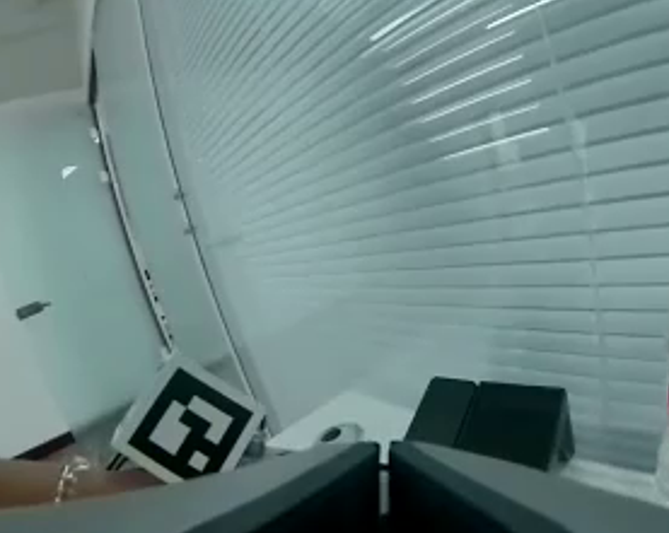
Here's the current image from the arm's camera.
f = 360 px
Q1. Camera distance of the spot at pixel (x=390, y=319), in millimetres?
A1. It's roughly 481 mm from the lens.

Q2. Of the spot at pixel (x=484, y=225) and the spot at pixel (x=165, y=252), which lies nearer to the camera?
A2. The spot at pixel (x=484, y=225) is the nearer one.

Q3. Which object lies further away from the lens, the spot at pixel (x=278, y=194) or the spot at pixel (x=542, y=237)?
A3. The farther one is the spot at pixel (x=278, y=194).

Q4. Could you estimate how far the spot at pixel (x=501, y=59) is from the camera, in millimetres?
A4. About 252 mm.

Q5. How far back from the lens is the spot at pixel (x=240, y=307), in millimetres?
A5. Close to 894 mm.

